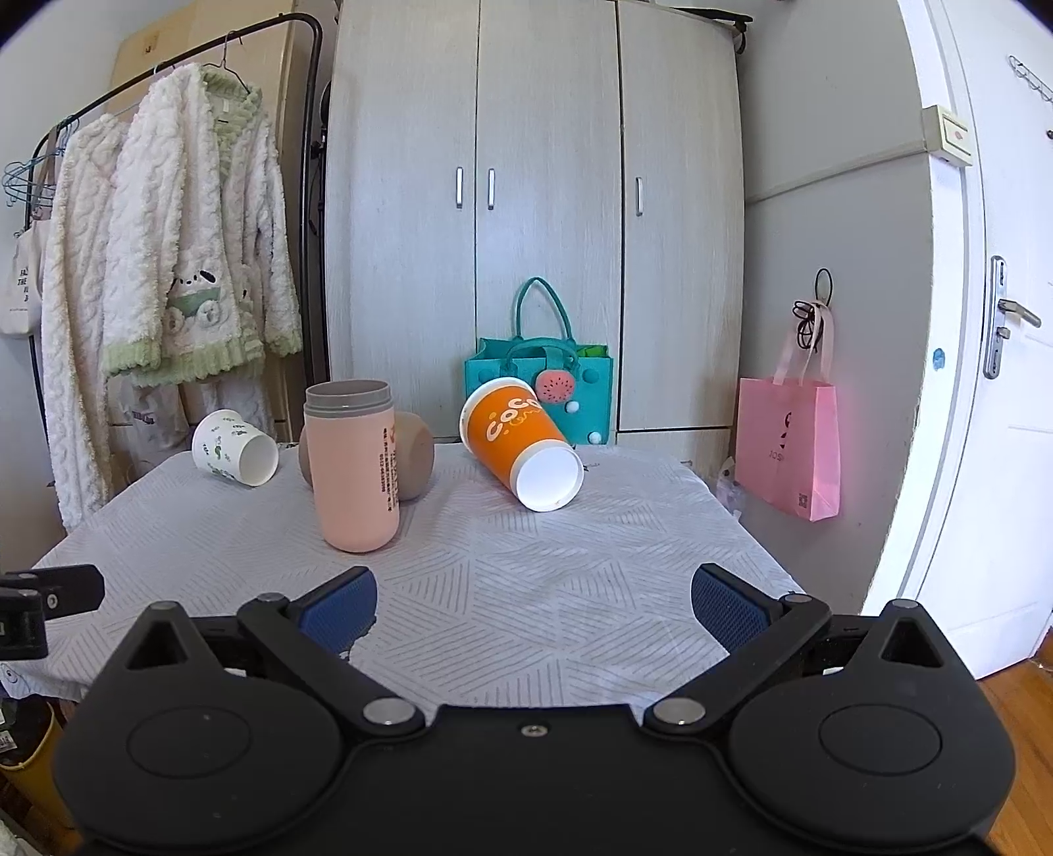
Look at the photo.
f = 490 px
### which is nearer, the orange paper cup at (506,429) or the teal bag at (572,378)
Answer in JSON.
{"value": "orange paper cup"}

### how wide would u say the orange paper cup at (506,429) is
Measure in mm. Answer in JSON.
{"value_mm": 70}

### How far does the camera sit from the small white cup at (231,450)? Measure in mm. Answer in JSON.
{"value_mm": 406}

